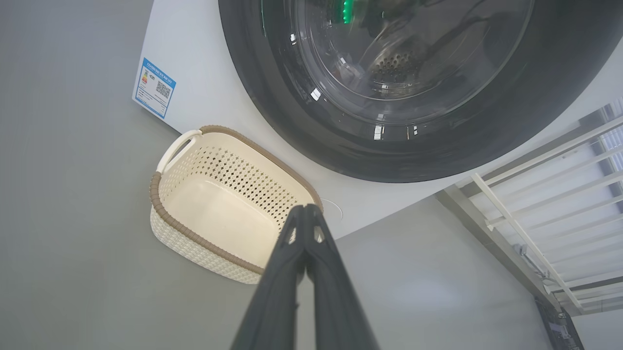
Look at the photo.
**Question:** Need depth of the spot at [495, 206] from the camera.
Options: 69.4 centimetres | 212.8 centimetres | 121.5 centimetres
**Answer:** 121.5 centimetres

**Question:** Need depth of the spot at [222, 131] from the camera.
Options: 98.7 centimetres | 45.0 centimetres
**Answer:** 45.0 centimetres

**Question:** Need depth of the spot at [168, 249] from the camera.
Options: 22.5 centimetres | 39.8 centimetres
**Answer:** 39.8 centimetres

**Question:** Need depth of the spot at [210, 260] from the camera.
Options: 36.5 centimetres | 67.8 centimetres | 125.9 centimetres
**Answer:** 36.5 centimetres

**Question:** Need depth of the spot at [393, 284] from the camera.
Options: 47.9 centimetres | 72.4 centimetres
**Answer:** 72.4 centimetres

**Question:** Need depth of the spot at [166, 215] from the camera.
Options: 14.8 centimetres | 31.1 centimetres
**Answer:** 31.1 centimetres

